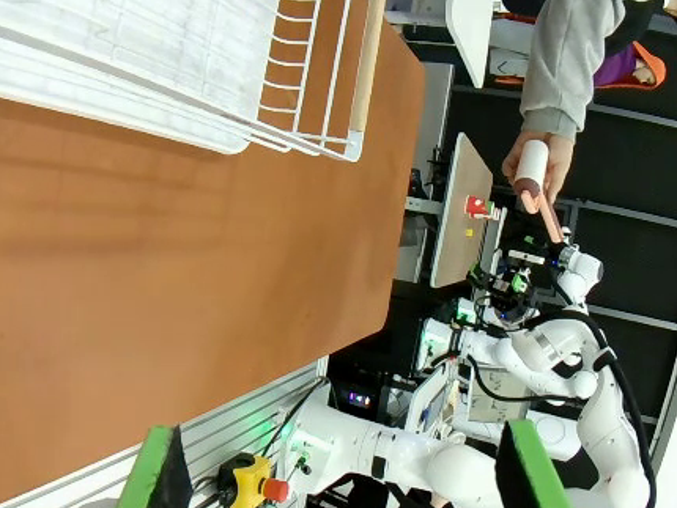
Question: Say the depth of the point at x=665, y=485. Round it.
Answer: 3.3 m

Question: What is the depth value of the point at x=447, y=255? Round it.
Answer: 2.2 m

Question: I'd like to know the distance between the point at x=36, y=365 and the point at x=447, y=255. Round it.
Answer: 1.9 m

